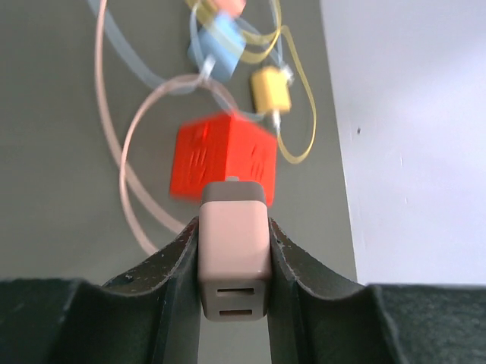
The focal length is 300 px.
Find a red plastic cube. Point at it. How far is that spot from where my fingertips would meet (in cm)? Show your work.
Where the fingertips would meet: at (235, 224), depth ≈ 14.9 cm
Red plastic cube: at (222, 158), depth ≈ 20.7 cm
Ahead = object depth − fingertip depth = 20.7 − 14.9 = 5.8 cm
Right of the fingertips ≈ -1.1 cm
Down from the fingertips ≈ -3.8 cm
Total distance = √(ahead² + right² + down²) = √(5.8² + (-1.1)² + (-3.8)²) = 7.0 cm
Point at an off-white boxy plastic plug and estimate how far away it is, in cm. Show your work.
Location: (232, 224)
Edge pixels: (234, 180), (234, 320)
Size in the image = 320 − 180 = 140 px
Physical size ≈ 5.8 cm
Distance from the camera = focal length × physical size / size in the image = 300 × 5.8 / 140 = 12.4 cm
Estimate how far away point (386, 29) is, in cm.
48.1
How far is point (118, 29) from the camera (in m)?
0.207
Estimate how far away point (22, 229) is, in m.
0.154
